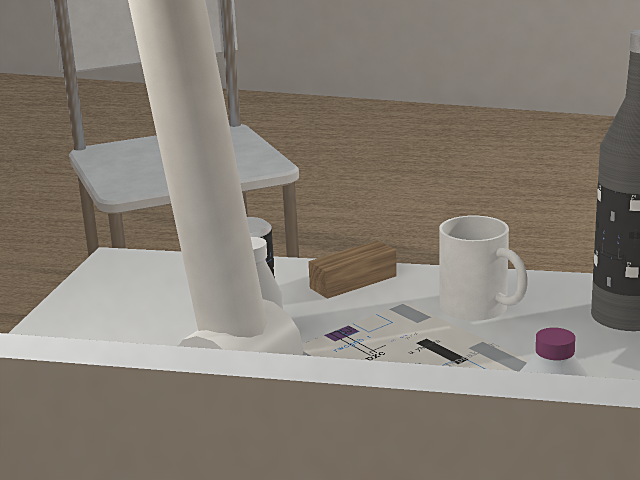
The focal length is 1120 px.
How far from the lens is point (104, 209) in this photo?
2.28 m

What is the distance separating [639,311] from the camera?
1.14m

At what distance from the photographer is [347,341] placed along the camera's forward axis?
115.8cm

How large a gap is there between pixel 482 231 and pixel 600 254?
136 millimetres

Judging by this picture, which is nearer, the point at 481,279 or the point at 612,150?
the point at 612,150

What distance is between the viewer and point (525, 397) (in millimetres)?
407

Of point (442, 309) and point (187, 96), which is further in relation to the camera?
point (442, 309)

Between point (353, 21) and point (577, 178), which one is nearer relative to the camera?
point (577, 178)

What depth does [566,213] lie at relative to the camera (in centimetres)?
334.4

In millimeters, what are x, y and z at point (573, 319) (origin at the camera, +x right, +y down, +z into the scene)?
(268, 84, 1182)

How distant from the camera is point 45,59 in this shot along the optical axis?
205.84 inches

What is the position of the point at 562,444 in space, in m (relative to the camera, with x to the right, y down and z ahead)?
(0.089, 0.075, 0.410)

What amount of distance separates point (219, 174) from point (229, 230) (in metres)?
0.04

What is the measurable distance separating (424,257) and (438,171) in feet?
2.38

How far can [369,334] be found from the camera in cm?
117.0

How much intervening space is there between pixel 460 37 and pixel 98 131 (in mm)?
1461

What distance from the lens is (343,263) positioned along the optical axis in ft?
4.14
